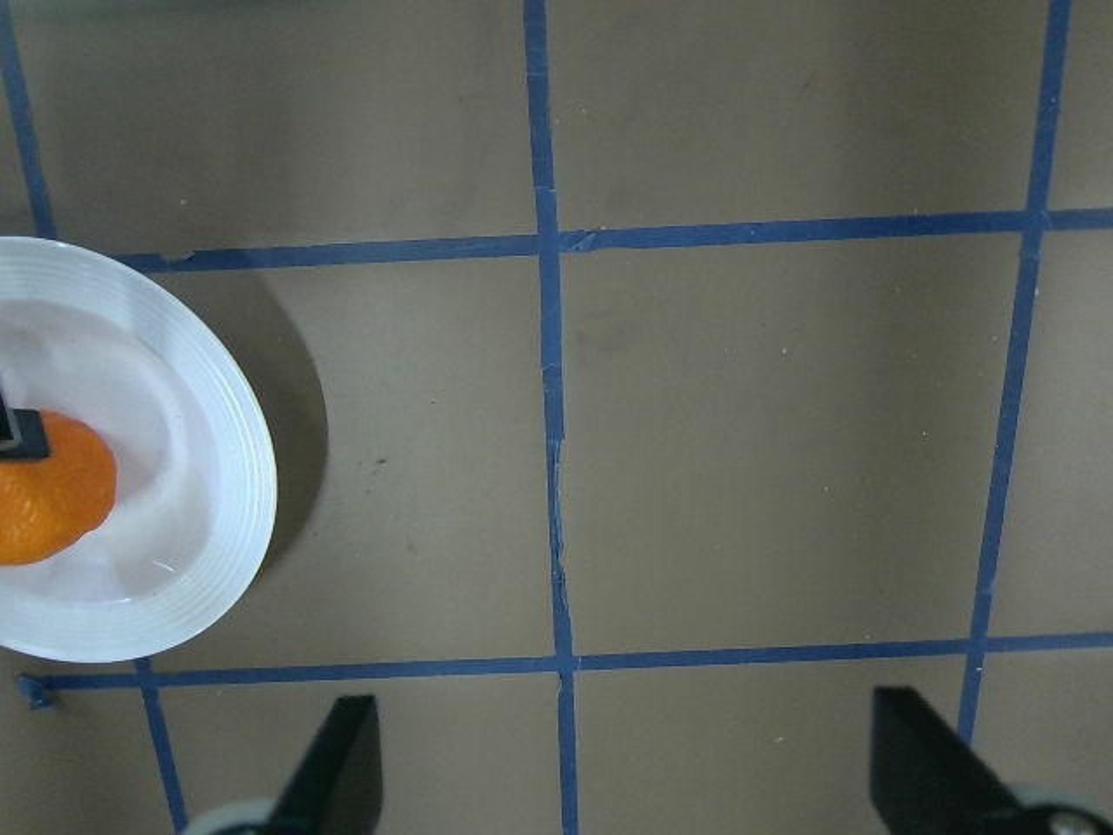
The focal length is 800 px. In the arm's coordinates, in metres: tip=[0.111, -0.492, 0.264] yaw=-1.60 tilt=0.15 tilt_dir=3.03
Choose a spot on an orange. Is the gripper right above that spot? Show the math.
Orange: at (59, 496)
Going straight down, the gripper lands at: (590, 403)
Offset right in the image ~ -0.246 m
Offset up in the image ~ -0.026 m
Image right, in the arm's axes = (cos(yaw), sin(yaw)) = (cos(-1.60), sin(-1.60)) = (-0.029, -1.000)
Image up, in the arm's axes = (-sin(yaw), cos(yaw)) = (1.000, -0.029)
Move = offset right * image right + offset up * image up = -0.246 * (-0.029, -1.000) + (-0.026) * (1.000, -0.029) = (-0.019, 0.247) m
Target = tip + move = (0.111, -0.492) + (-0.019, 0.247) = (0.092, -0.245) m
Length of the move = sqrt((-0.019)**2 + 0.247**2) = 0.248 m
Lined up (within 0.02 m)? 0.248 >= 0.02, so no
